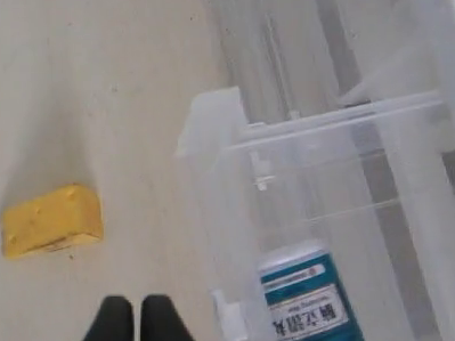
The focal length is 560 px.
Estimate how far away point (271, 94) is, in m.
0.414
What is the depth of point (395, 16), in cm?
25.2
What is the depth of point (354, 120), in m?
0.227
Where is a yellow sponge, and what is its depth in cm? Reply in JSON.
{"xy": [62, 219], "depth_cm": 37.2}
